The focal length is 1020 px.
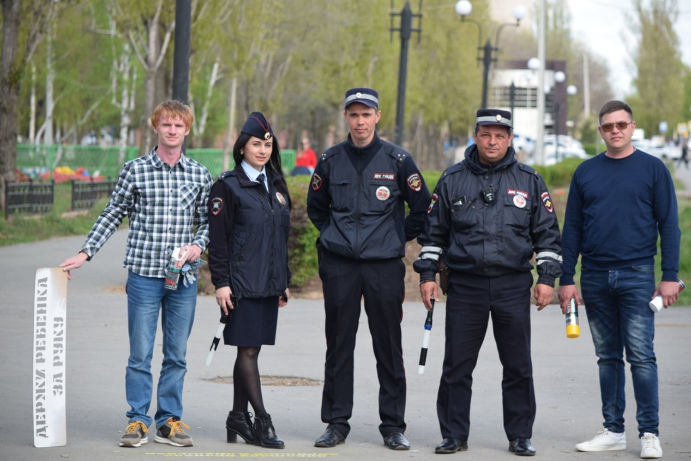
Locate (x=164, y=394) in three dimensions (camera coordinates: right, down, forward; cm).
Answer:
(-106, 96, 597)

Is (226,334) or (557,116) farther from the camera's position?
(557,116)

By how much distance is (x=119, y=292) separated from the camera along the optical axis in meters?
12.2

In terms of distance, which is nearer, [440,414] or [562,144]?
[440,414]

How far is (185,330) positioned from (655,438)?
277cm

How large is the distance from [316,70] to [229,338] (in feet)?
143

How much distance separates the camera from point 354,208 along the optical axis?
5953 millimetres

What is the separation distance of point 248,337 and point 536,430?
6.56ft

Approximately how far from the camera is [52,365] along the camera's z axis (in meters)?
5.77

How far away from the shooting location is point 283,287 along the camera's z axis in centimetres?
599

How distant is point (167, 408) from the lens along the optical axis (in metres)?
5.96

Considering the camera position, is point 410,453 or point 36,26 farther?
point 36,26

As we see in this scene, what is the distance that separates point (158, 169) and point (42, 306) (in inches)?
39.9

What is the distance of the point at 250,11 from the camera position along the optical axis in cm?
3650

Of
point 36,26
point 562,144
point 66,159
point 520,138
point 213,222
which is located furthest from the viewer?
point 562,144

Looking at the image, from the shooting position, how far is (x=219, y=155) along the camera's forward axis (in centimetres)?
4312

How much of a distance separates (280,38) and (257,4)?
10.5 meters

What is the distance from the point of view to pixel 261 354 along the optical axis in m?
9.06

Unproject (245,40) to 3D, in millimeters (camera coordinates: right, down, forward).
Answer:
(-3593, -6785, 36500)

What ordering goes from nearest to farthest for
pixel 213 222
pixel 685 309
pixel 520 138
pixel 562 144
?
pixel 213 222 < pixel 685 309 < pixel 520 138 < pixel 562 144

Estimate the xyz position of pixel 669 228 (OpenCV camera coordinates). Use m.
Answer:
(1.85, -0.01, 5.83)

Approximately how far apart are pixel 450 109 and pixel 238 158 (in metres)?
48.2

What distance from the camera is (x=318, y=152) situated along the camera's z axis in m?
69.4
